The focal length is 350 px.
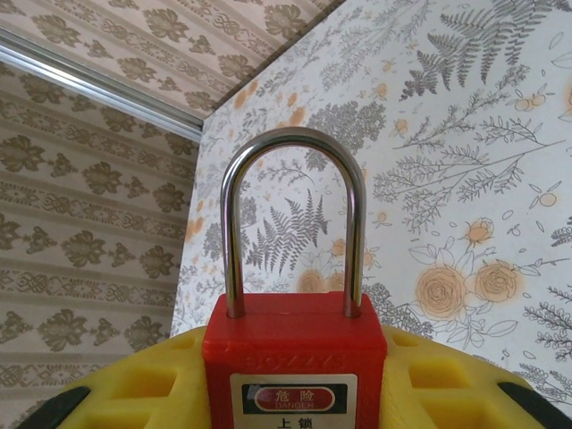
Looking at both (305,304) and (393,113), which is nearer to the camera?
(305,304)

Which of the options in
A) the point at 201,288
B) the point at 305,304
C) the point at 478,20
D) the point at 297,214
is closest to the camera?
the point at 305,304

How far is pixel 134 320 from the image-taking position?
0.66 meters

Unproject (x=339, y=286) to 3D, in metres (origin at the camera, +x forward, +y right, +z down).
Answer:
(0.351, 0.051, 0.072)

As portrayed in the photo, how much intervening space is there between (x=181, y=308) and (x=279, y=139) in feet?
1.96

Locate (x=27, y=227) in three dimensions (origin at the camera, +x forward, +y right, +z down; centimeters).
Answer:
(58.4, -44.3, 2.2)

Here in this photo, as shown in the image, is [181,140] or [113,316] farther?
[181,140]

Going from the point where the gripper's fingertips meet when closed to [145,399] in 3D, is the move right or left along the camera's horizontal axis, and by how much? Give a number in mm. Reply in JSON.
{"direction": "left", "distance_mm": 27}

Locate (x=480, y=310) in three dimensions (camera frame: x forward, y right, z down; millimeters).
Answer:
(245, 136, 68)

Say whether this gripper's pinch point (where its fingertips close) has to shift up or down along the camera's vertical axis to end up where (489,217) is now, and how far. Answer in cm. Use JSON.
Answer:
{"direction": "up", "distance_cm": 3.3}

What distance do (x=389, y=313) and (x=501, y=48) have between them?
23.8cm

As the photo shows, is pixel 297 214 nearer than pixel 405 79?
No

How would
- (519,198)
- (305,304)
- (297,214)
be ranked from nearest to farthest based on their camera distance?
(305,304) → (519,198) → (297,214)

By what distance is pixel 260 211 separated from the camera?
49.5cm

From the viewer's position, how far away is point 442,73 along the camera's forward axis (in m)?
0.32

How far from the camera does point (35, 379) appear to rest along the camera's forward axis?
0.55 meters

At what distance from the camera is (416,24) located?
36.1cm

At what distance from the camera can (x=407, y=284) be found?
0.966 feet

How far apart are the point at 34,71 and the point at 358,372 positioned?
793 mm

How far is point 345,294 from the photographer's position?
82 mm

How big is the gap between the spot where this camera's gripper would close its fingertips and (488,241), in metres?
0.22

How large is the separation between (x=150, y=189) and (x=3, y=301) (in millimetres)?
313

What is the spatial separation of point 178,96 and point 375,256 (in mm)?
599

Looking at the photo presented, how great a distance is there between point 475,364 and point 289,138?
0.197ft

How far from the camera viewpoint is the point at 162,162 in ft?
2.51

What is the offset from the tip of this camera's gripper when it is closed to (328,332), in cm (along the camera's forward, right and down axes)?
(-1.9, 0.7, -1.0)

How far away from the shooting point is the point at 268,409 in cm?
7.7
